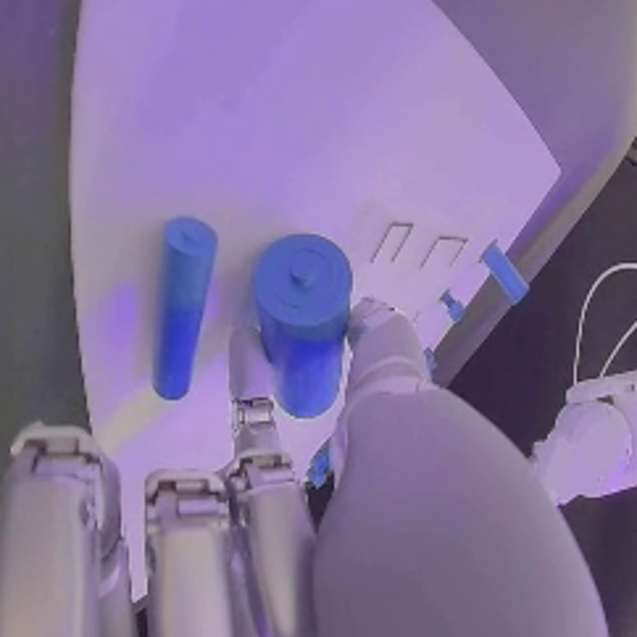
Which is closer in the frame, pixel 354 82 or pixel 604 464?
pixel 354 82

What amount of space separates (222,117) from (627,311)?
0.795 m

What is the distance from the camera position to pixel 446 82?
12.8 cm

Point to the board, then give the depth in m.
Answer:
(293, 38), 0.083 m

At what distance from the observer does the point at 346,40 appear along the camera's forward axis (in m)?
0.092

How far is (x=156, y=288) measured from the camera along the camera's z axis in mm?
101

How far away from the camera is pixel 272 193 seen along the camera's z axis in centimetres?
11.1

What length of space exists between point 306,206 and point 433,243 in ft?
0.257

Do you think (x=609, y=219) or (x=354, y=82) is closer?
(x=354, y=82)

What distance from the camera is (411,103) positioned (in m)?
0.124

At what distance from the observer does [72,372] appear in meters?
0.098

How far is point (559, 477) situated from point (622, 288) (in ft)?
1.512

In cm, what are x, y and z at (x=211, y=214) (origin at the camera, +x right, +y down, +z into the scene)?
(-3.0, -2.5, 10.0)

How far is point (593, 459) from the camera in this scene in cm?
30.2

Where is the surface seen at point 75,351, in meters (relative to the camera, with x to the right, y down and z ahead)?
(-0.075, 0.004, 0.096)

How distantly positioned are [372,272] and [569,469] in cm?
32.7

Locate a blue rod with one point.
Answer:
[185, 301]

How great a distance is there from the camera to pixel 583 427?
31.2cm

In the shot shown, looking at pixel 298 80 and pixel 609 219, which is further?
pixel 609 219
